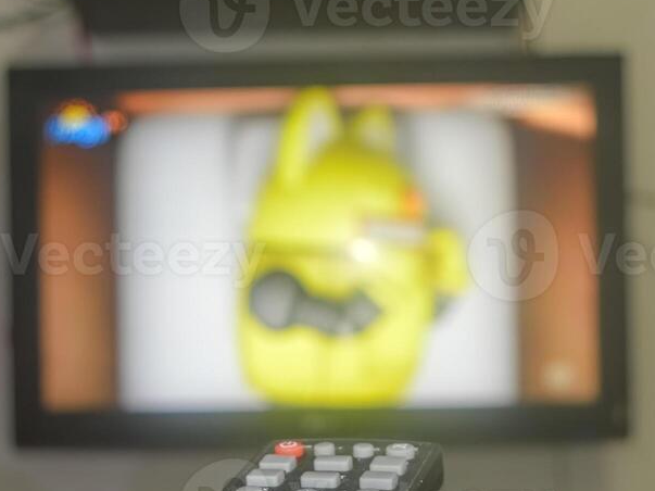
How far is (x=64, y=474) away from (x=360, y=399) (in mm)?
415

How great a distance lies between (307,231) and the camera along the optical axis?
1.30m

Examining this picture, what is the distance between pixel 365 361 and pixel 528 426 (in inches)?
8.1

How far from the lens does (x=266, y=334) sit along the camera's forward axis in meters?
1.30

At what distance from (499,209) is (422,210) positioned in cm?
9

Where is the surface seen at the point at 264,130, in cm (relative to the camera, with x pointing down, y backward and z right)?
(-14, -132, -8)

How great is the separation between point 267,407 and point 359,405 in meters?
0.11

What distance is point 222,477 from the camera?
4.52 ft

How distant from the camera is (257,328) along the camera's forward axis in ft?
4.26

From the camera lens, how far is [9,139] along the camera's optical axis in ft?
4.30

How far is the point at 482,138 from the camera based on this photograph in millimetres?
1311

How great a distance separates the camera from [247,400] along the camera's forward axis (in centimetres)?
129

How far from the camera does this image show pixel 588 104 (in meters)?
1.30

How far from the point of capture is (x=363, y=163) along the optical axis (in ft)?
4.28

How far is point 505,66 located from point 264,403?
0.49m

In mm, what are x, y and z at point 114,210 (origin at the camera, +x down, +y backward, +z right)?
(-43, -1317, -260)

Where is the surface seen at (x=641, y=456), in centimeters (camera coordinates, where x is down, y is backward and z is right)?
(27, -138, 40)

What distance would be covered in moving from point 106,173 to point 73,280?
14cm
